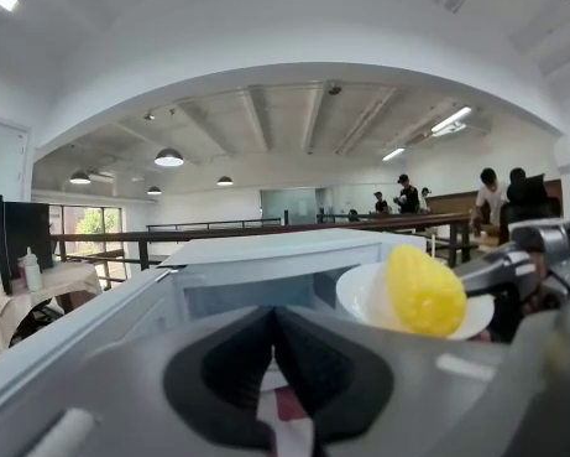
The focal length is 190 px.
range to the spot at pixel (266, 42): 1015 millimeters.
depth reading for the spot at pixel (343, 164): 5026 millimeters.
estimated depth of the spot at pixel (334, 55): 1026 millimeters.
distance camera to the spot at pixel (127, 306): 112 millimeters.
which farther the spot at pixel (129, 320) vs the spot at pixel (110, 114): The spot at pixel (110, 114).
